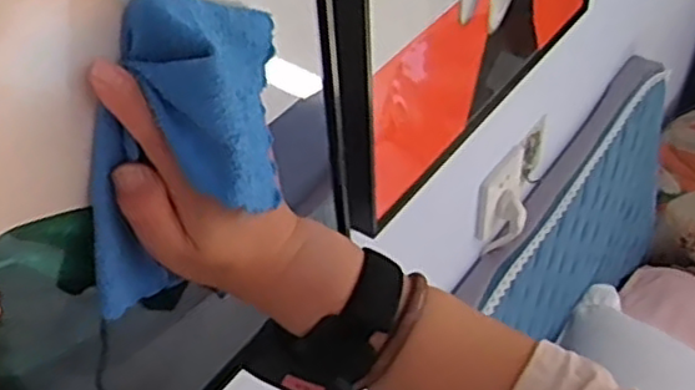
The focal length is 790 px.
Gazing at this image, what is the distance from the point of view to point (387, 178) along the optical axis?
1.598 metres

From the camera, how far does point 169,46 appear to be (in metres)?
0.330

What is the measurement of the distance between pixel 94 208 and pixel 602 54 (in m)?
0.972

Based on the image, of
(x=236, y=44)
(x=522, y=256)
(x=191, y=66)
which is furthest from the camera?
(x=522, y=256)

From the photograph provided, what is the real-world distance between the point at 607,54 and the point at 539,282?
1.281ft

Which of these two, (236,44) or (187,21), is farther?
(236,44)

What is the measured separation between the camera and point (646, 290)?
131.6 centimetres

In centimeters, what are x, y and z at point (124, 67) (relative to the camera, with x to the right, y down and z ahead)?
(-9.2, -5.3, 33.4)

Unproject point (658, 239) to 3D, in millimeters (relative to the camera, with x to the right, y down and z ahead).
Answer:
(548, 79, 1376)

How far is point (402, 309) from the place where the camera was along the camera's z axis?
1.343ft

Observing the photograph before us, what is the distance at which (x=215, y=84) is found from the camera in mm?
328

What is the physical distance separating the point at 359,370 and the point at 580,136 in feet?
2.555

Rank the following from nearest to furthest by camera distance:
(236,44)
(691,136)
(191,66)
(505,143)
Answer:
1. (191,66)
2. (236,44)
3. (505,143)
4. (691,136)

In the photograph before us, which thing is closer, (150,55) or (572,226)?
(150,55)

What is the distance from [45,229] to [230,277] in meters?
0.092

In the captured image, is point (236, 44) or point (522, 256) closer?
point (236, 44)

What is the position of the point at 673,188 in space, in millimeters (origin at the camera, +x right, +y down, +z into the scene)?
(598, -11, 1437)

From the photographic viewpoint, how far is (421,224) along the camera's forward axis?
1316mm

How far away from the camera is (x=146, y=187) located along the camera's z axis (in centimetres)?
35.7

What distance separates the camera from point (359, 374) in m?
0.429

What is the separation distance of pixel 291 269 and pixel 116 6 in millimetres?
151

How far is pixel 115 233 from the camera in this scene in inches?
14.42

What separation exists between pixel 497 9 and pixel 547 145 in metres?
0.479
